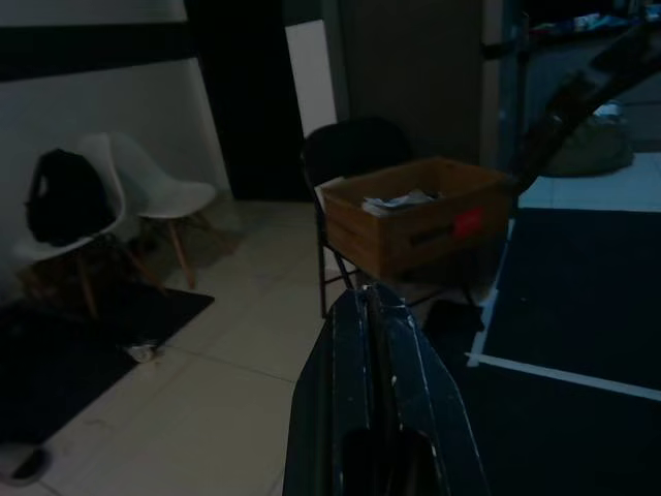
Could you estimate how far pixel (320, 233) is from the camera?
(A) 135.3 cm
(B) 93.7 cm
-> (A) 135.3 cm
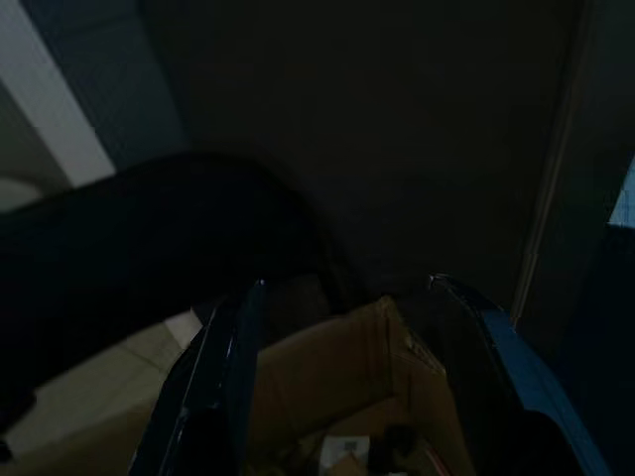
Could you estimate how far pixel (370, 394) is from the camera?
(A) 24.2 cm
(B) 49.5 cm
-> (B) 49.5 cm
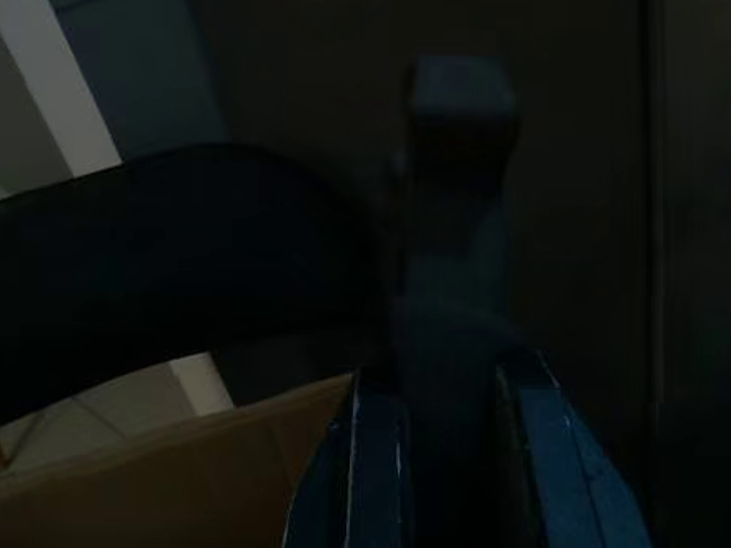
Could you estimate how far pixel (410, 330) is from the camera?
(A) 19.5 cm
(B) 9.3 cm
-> (B) 9.3 cm
